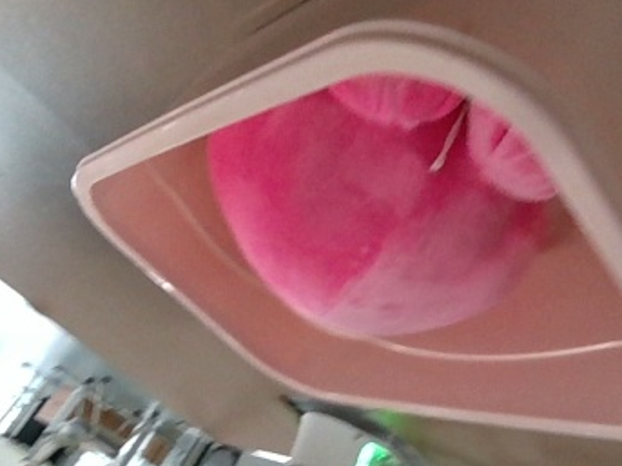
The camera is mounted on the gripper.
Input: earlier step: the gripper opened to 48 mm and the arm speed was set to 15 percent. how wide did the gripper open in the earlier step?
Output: it opened to 48 mm.
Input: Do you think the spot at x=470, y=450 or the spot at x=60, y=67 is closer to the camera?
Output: the spot at x=60, y=67
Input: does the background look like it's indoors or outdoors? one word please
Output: indoors
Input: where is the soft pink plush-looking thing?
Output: it's inside the pale pink container with the rounded corners.
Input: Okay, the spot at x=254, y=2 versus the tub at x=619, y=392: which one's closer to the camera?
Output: the tub at x=619, y=392
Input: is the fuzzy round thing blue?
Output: no, it's pink.
